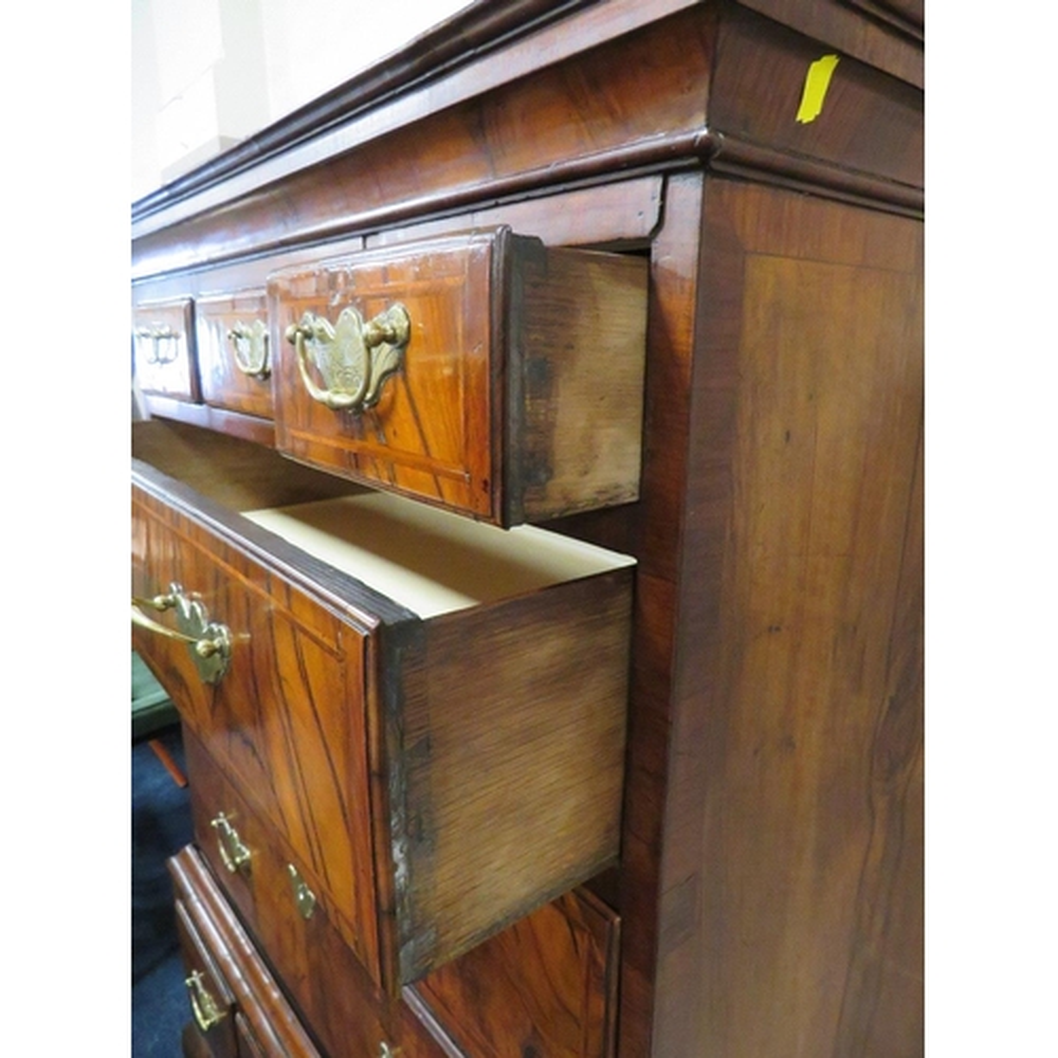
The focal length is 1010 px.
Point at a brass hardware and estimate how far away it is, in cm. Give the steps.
Position in the image: (350, 354)
Opposite edges: (301, 371), (409, 335)
Span in the image = √((409 - 301)² + (371 - 335)²) = 114 px
Physical span ≈ 7.4 cm
Depth = focal length × physical span / span in the image = 1010 × 7.4 / 114 = 65.6 cm
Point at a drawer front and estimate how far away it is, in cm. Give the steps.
Position in the image: (269, 703)
Opposite edges: (138, 491), (375, 970)
Span in the image = √((375 - 138)² + (970 - 491)²) = 534 px
Physical span ≈ 35.7 cm
Depth = focal length × physical span / span in the image = 1010 × 35.7 / 534 = 67.5 cm
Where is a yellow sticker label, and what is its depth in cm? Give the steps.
Position in the image: (815, 87)
Opposite edges: (803, 123), (828, 56)
Span in the image = √((828 - 803)² + (123 - 56)²) = 72 px
Physical span ≈ 4.2 cm
Depth = focal length × physical span / span in the image = 1010 × 4.2 / 72 = 58.9 cm
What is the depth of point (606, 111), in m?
0.592
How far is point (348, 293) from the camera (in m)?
0.657
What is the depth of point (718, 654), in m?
0.673
